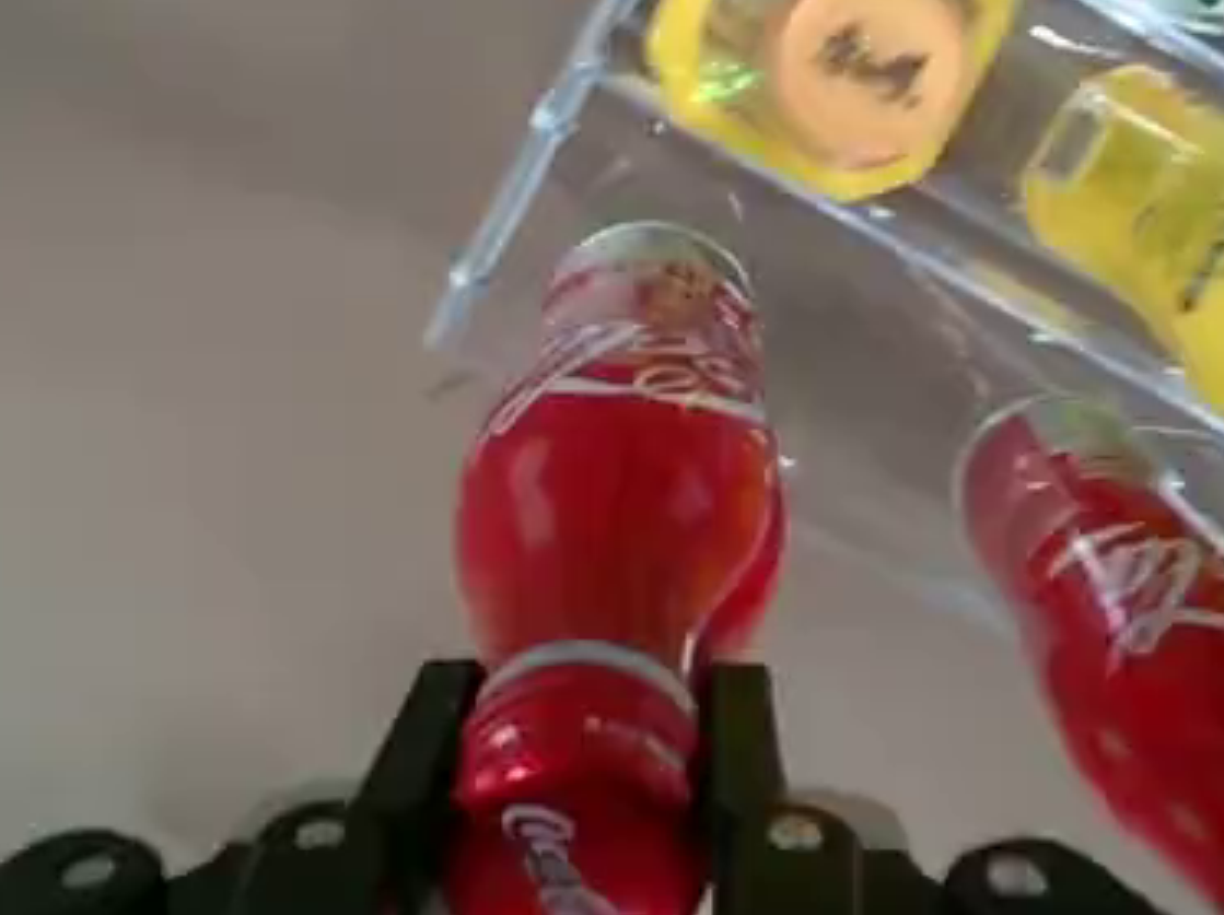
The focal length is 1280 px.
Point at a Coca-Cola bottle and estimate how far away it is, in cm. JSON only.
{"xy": [618, 500], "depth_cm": 16.8}
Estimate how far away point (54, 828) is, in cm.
61.5
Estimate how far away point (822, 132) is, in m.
0.195
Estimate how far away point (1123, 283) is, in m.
0.324
